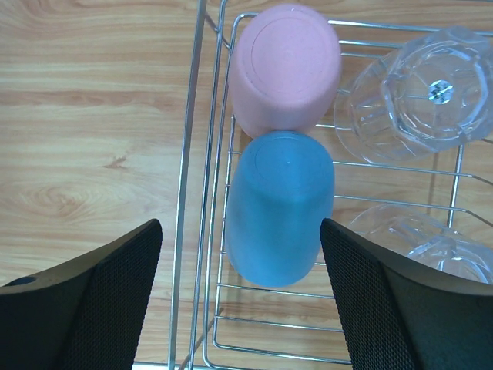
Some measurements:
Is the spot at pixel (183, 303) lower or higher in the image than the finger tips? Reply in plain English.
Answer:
The spot at pixel (183, 303) is lower in the image.
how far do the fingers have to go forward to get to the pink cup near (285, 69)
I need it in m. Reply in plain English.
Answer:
The pink cup near (285, 69): 0.055 m.
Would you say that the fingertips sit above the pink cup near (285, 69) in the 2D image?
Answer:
No.
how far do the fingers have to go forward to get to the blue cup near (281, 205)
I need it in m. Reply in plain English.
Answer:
The blue cup near (281, 205): 0.010 m.
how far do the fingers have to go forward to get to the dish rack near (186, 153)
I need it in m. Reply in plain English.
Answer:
The dish rack near (186, 153): 0.047 m.
